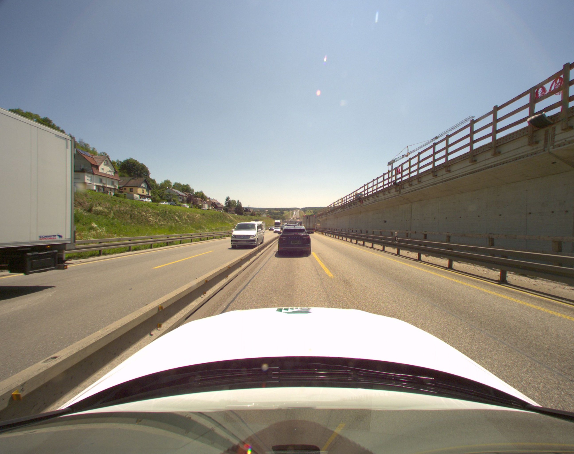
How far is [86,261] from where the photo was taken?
246 inches

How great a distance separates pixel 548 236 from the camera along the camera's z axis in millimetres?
6602

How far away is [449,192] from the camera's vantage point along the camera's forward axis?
1273cm

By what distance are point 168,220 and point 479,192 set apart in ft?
138

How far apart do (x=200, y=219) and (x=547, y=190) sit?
67.7 meters

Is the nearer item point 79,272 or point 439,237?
point 79,272

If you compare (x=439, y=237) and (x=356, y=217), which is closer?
(x=439, y=237)

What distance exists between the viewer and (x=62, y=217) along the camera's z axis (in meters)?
5.61

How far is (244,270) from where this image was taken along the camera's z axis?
7.67 m

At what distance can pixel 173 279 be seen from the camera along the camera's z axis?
20.8 ft

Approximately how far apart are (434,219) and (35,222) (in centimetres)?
1827

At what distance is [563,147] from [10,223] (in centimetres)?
1484

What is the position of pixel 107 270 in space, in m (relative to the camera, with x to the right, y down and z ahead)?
(-6.68, 1.60, 7.80)

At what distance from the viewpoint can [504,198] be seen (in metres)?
9.60

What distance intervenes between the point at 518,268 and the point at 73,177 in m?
11.8

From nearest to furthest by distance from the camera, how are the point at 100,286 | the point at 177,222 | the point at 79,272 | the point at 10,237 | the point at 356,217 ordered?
the point at 10,237 < the point at 100,286 < the point at 79,272 < the point at 356,217 < the point at 177,222

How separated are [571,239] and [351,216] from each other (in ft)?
98.6

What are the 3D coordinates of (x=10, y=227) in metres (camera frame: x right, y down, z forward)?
(-5.98, 0.05, 4.58)

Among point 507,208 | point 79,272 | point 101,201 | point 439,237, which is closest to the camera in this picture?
point 101,201

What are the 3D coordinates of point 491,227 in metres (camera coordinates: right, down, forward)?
(9.55, 0.11, 10.25)

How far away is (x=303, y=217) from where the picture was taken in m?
47.6

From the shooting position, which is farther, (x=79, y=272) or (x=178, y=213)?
(x=178, y=213)

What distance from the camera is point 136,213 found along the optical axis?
31851 millimetres
